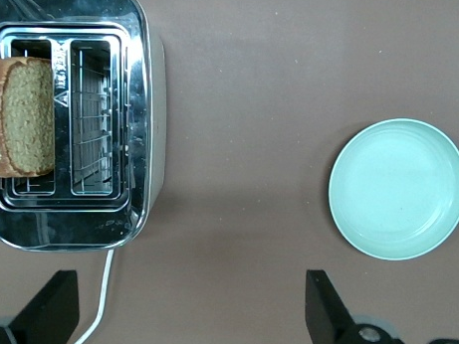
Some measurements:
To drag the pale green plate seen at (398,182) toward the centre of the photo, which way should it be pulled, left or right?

Left

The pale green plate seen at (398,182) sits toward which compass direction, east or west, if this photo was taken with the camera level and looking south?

West

